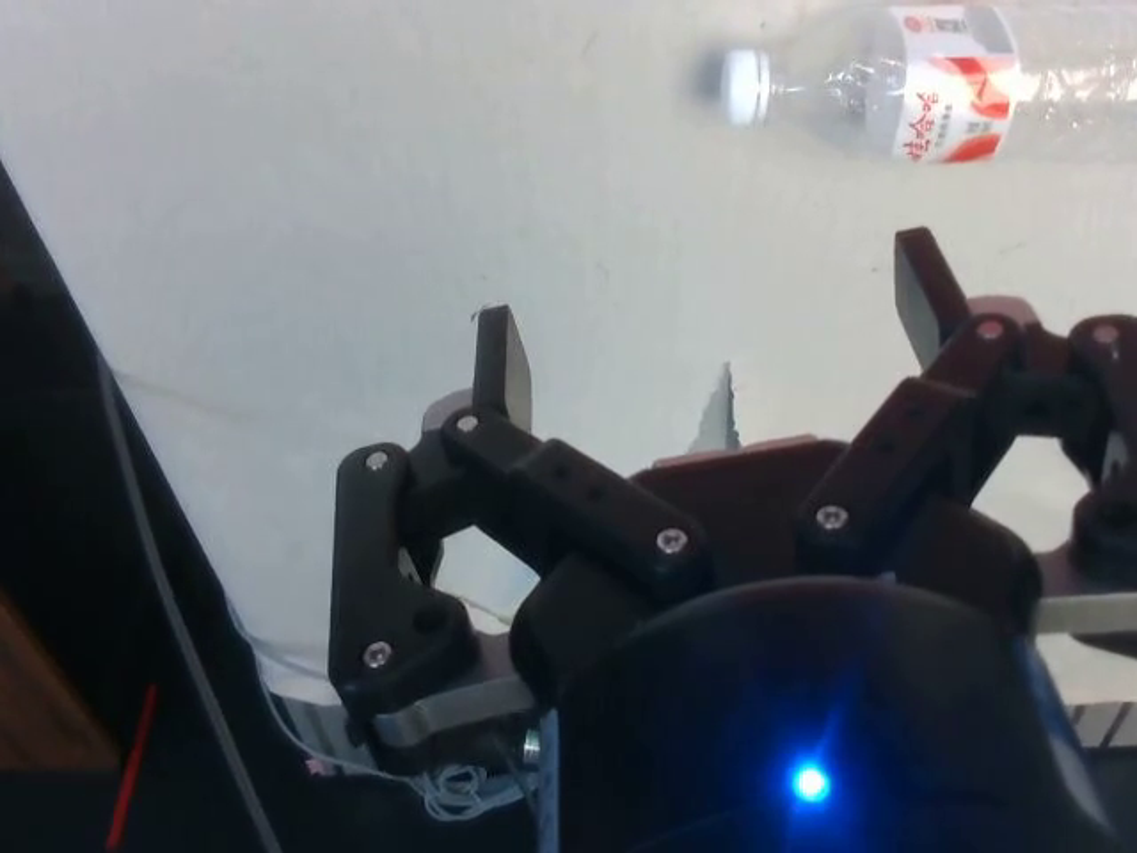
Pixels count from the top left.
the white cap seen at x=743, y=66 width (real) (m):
0.021
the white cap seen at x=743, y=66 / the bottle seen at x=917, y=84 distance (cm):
7.4
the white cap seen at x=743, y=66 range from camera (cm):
47.9
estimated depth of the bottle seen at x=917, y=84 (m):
0.461
